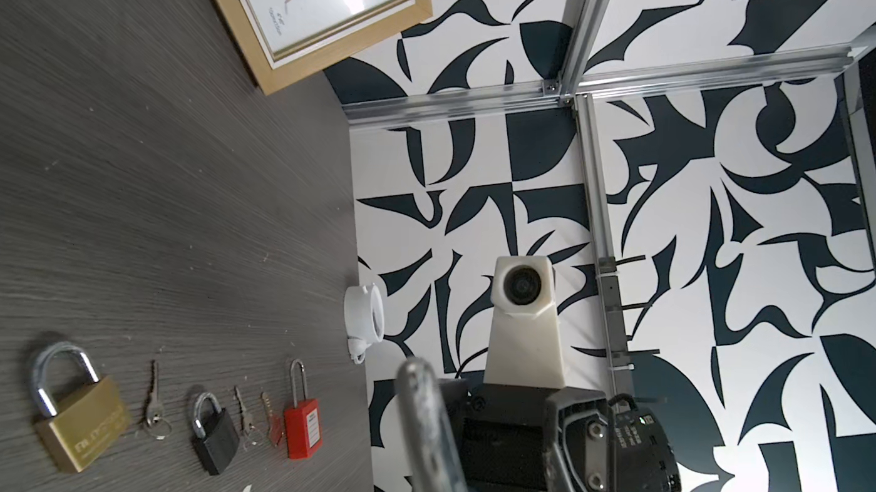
- Is the list [the brass padlock at (x=79, y=427), the red padlock at (x=300, y=417)] already sorted by image x from largest to smallest, with x growing rightward?
- No.
- Applying a synthetic depth-of-field filter focused right near the lens, which would lose less detail, the black padlock at (x=217, y=440) or the brass padlock at (x=79, y=427)?
- The brass padlock.
- Which direction, right or left as seen in the image, should the red padlock at (x=300, y=417) be nudged to get it farther from the brass padlock at (x=79, y=427)?
- Right.
